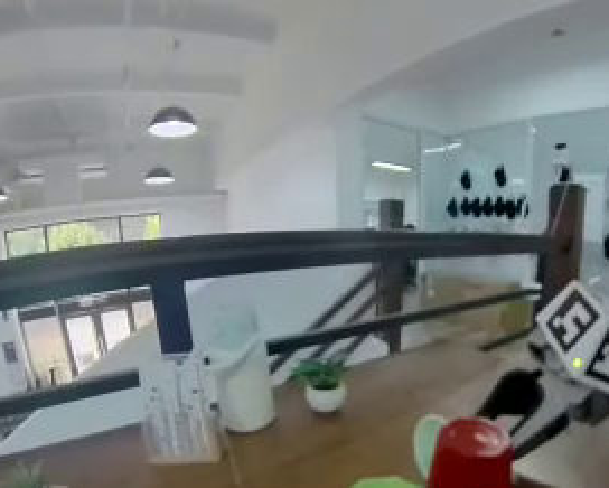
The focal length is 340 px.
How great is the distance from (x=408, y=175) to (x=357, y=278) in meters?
2.134

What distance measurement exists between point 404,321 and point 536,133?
11.273 ft

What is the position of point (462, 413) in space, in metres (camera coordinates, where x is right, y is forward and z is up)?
(0.245, 0.443, -0.259)

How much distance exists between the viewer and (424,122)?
4.032 m

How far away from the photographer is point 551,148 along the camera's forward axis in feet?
9.786

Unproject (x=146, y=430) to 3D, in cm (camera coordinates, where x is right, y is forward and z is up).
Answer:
(-22.1, 39.5, -23.4)

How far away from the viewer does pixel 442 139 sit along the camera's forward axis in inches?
165.96

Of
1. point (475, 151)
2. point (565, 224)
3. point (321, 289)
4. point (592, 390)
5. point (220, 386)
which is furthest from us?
point (475, 151)

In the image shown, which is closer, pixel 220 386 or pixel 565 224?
pixel 220 386

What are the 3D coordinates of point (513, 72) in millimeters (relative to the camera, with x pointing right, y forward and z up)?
(2138, 3234, 2000)

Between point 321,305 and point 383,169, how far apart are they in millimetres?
2254

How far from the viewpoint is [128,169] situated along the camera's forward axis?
213.42 inches

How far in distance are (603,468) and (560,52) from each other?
12.784 feet

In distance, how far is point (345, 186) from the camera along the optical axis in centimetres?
351.3

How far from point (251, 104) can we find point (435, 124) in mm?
2363

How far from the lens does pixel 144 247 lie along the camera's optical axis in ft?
1.883

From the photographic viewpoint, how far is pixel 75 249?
20.64 inches

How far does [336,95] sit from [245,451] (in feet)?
9.903

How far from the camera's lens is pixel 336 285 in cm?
248.8

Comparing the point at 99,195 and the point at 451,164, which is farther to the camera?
the point at 99,195

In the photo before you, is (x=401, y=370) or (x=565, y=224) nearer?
(x=401, y=370)

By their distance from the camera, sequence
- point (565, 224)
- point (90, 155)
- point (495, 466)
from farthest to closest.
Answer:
point (90, 155), point (565, 224), point (495, 466)

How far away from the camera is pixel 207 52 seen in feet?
13.557
